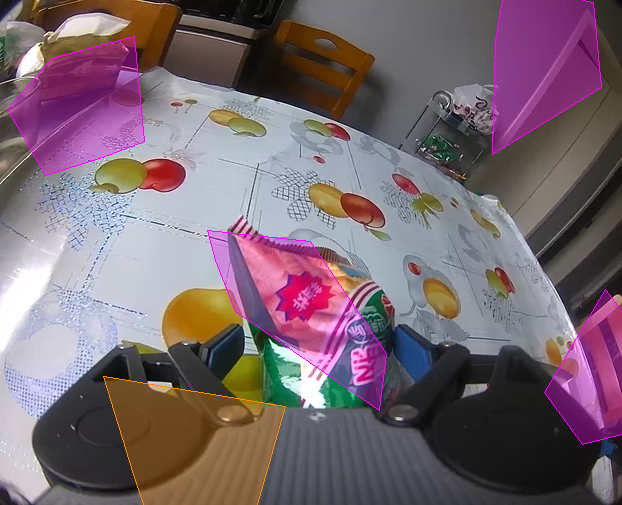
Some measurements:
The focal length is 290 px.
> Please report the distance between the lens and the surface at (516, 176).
178.3 cm
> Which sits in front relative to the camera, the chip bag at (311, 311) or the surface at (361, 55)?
the chip bag at (311, 311)
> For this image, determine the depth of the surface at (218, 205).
24.7 cm
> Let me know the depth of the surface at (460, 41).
94.1 cm
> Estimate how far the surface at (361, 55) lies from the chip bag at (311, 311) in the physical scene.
125.3 cm
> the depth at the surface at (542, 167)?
169.2 cm
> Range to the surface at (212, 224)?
23.0 cm
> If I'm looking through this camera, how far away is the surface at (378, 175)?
42.7 cm
